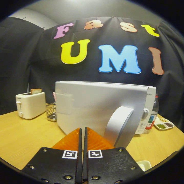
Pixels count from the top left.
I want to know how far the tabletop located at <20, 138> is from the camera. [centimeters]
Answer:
about 19.0 cm
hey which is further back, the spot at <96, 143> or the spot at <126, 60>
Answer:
the spot at <126, 60>
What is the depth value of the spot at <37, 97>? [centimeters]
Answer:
about 44.7 cm
